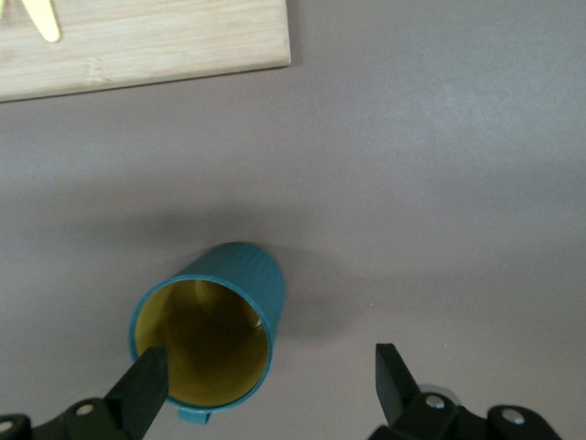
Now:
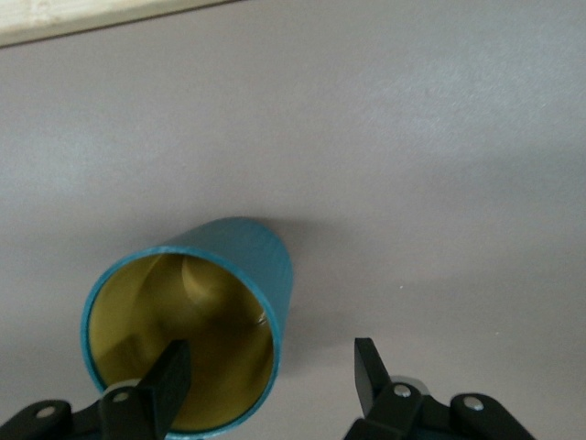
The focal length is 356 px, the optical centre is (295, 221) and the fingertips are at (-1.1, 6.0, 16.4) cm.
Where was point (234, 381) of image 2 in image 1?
[235, 370]
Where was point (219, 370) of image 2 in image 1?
[223, 364]
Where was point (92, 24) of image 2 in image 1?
[135, 83]
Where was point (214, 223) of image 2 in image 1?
[220, 247]
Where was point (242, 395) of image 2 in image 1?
[241, 384]
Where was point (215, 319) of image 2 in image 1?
[220, 323]
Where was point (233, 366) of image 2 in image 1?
[234, 359]
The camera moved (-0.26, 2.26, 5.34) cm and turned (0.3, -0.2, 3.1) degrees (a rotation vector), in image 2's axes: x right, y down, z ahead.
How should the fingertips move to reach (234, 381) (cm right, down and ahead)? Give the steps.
In image 1: (235, 370)
Lens distortion: small
With the camera's turn undone = (235, 370) rotated by (-0.3, 0.2, -3.1) degrees = (244, 375)
Parallax in x = 244 - 234 = 10 px
Pixels from centre = 244 - 295 = -51 px
Depth = (focal length * move right - pixels from centre * move ahead) / parallax = (356 * (-0.26) - (-51) * 5.34) / 10 = (-92.56 - (-272.34)) / 10 = 179.78 / 10 = 18.0 cm
Right of the camera = (x - centre x) * depth / focal length = (234 - 295) * 18.0 / 356 = -3.1 cm
Down from the camera = (y - centre y) * depth / focal length = (381 - 221) * 18.0 / 356 = 8.1 cm
Offset = (right, down, depth) - fingertips = (-3.1, 8.1, 18.0) - (-1.1, 6.0, 16.4) = (-2.0, 2.1, 1.6) cm
Between the fingers? no
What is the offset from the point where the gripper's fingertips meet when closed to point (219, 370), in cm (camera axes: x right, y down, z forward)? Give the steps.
In image 1: (223, 364)
Lens distortion: small
With the camera's turn undone = (223, 364) rotated by (-0.3, 0.2, -3.1) degrees = (232, 370)
Parallax in x = 232 - 219 = 13 px
Pixels from centre = 232 - 295 = -63 px
Depth = (focal length * move right - pixels from centre * move ahead) / parallax = (356 * (-0.26) - (-63) * 5.34) / 13 = (-92.56 - (-336.42)) / 13 = 243.86 / 13 = 18.8 cm
Right of the camera = (x - centre x) * depth / focal length = (219 - 295) * 18.8 / 356 = -4.0 cm
Down from the camera = (y - centre y) * depth / focal length = (370 - 221) * 18.8 / 356 = 7.9 cm
Offset = (right, down, depth) - fingertips = (-4.0, 7.9, 18.8) - (-1.1, 6.0, 16.4) = (-2.9, 1.9, 2.4) cm
Between the fingers? no
